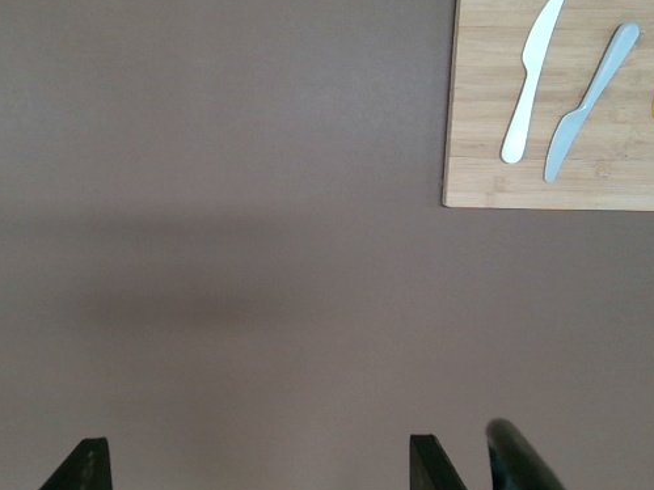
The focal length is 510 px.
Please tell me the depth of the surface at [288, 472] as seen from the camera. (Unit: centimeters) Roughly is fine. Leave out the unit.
64

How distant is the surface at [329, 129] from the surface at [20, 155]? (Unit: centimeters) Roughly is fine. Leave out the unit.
35

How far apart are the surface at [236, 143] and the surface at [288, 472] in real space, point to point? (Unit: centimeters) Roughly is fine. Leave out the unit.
41

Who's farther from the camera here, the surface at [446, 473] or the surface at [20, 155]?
surface at [20, 155]

